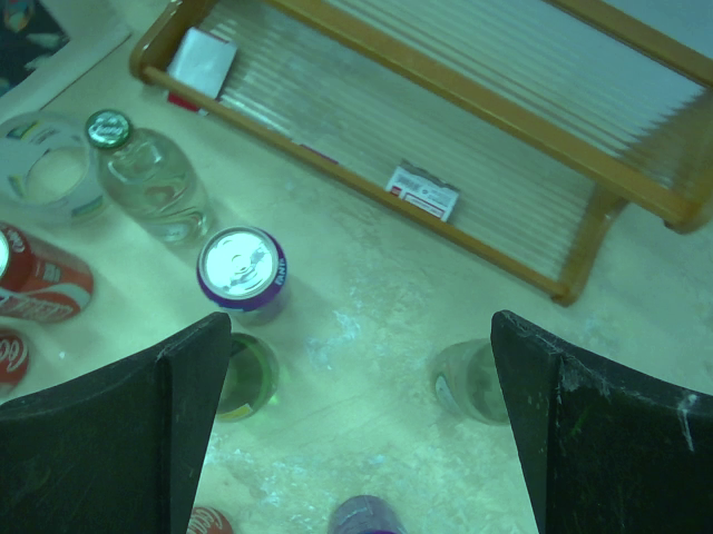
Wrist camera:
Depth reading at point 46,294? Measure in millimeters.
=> 332 millimeters.
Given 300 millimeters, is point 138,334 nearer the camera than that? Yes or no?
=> No.
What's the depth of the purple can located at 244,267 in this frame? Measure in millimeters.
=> 311 millimeters.
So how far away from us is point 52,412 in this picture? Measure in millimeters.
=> 68 millimeters.
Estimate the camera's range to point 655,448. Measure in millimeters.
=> 66 millimeters.
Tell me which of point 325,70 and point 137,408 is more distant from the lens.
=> Point 325,70.
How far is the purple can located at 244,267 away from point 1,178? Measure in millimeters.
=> 258 millimeters.
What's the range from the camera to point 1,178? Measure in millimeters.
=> 381 millimeters.
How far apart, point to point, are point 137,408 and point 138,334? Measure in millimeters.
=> 352 millimeters.
